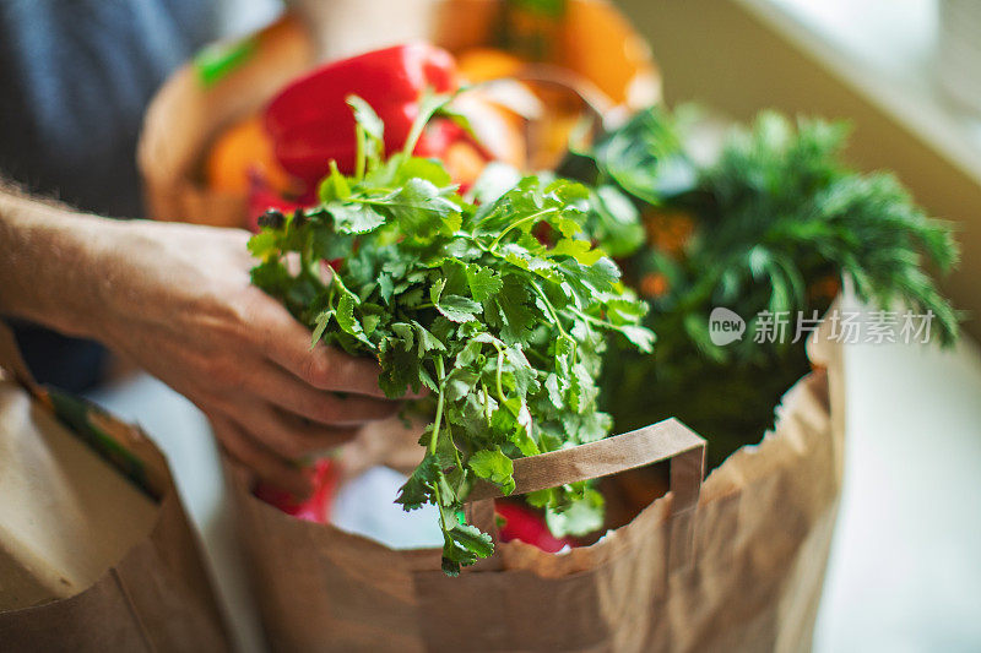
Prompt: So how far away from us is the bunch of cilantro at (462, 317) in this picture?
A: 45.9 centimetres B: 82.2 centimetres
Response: A

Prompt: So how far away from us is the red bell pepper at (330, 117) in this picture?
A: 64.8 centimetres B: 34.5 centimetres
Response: A

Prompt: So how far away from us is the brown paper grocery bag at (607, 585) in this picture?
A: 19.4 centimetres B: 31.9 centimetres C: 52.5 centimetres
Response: C

